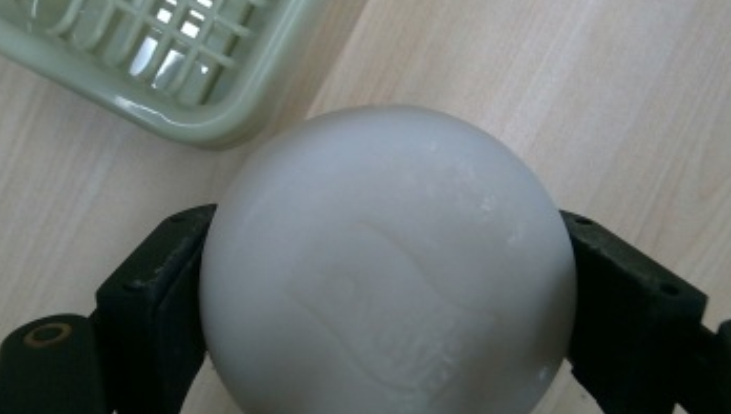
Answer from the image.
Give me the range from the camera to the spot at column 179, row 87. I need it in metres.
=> 0.131 metres.
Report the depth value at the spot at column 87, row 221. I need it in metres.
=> 0.145 metres.
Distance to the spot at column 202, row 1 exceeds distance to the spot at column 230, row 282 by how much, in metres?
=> 0.061 metres.
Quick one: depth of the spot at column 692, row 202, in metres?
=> 0.174 metres.
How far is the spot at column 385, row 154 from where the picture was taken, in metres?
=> 0.071 metres.
